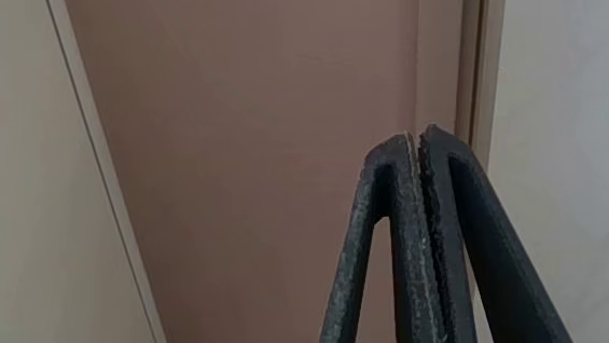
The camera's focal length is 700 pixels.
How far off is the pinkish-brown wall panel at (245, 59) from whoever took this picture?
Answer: Seen from the camera, the pinkish-brown wall panel at (245, 59) lies at a depth of 22.4 inches.
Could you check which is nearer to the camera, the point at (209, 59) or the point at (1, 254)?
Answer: Out of the point at (209, 59) and the point at (1, 254), closest to the camera is the point at (1, 254).
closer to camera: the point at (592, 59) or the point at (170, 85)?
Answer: Checking the point at (592, 59) against the point at (170, 85), the one with less depth is the point at (592, 59).
